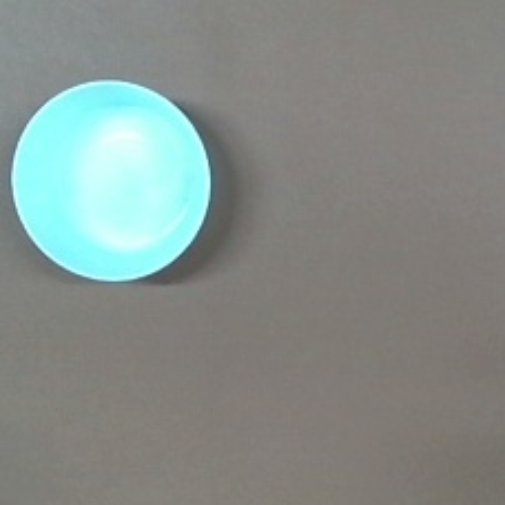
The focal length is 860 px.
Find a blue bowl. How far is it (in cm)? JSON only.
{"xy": [111, 178], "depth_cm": 55.4}
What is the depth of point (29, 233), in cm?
51.9
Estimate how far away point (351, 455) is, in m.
0.575
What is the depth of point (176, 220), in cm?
55.1
